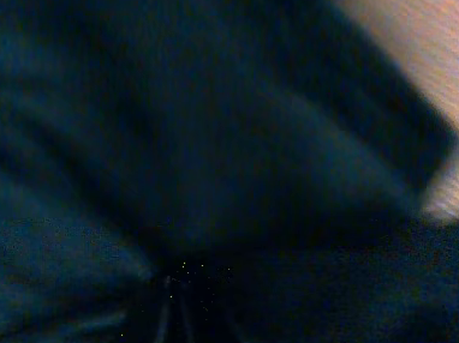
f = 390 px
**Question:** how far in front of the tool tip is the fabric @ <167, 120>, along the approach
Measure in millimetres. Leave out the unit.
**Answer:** 38

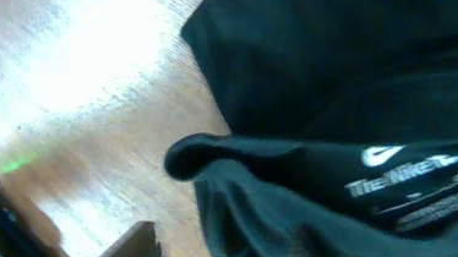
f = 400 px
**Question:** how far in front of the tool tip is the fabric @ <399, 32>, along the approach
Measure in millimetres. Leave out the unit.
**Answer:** 73

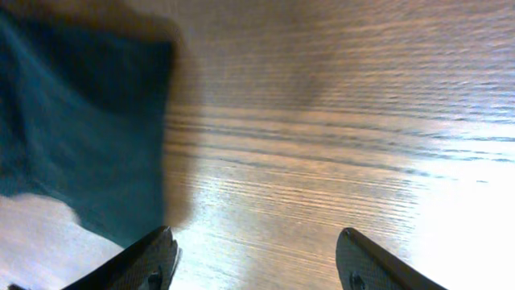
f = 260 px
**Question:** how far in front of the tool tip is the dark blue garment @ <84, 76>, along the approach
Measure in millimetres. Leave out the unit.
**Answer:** 113

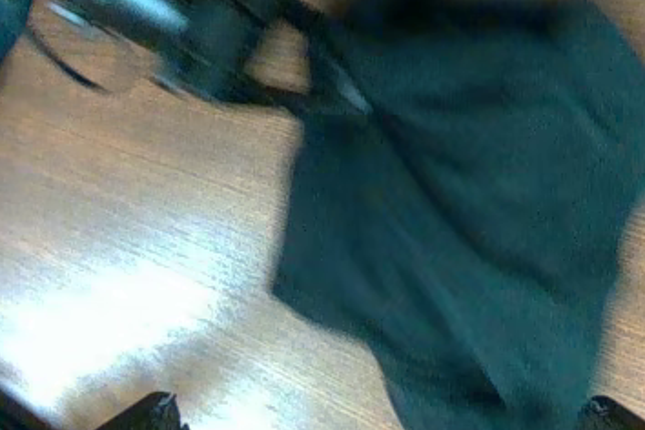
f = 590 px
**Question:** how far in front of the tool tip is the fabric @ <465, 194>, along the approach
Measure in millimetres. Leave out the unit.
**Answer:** 211

